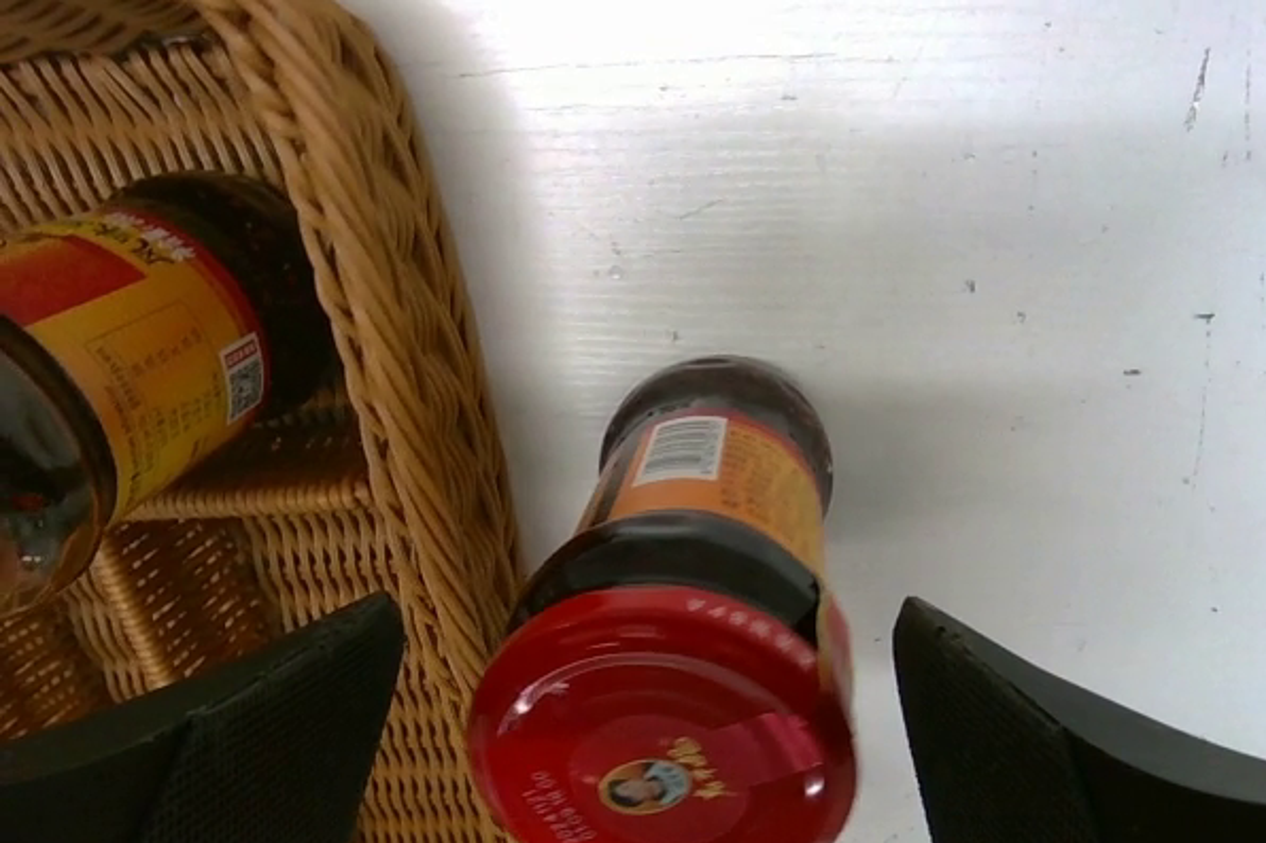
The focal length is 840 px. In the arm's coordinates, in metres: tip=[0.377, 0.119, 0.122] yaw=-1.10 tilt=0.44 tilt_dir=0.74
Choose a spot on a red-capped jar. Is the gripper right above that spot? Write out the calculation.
Red-capped jar: pixel (659, 733)
Going straight down, the gripper lands at: (645, 614)
Error right in the image ~ 0.006 m
Error up in the image ~ -0.006 m
Image right, in the arm's axes = (cos(yaw), sin(yaw)) = (cos(-1.10), sin(-1.10)) = (0.454, -0.891)
Image up, in the arm's axes = (-sin(yaw), cos(yaw)) = (0.891, 0.454)
Move = error right * image right + error up * image up = 0.006 * (0.454, -0.891) + (-0.006) * (0.891, 0.454) = (-0.003, -0.008) m
Goal = tip + move = (0.377, 0.119) + (-0.003, -0.008) = (0.374, 0.111) m
Distance to move = sqrt((-0.003)**2 + (-0.008)**2) = 0.009 m
Lined up (within 0.02 m)? 0.009 < 0.02, so yes
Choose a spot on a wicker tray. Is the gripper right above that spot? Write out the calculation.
Wicker tray: pixel (351, 497)
Going straight down, the gripper lands at: (645, 614)
Error right in the image ~ -0.082 m
Error up in the image ~ -0.005 m (measured parallel to the ground, though from here the point appears above the landing spot)
Image right, in the arm's axes = (cos(yaw), sin(yaw)) = (cos(-1.10), sin(-1.10)) = (0.454, -0.891)
Image up, in the arm's axes = (-sin(yaw), cos(yaw)) = (0.891, 0.454)
Move = error right * image right + error up * image up = -0.082 * (0.454, -0.891) + (-0.005) * (0.891, 0.454) = (-0.042, 0.071) m
Goal = tip + move = (0.377, 0.119) + (-0.042, 0.071) = (0.335, 0.190) m
Distance to move = sqrt((-0.042)**2 + 0.071**2) = 0.082 m
Lined up (within 0.02 m)? 0.082 >= 0.02, so no
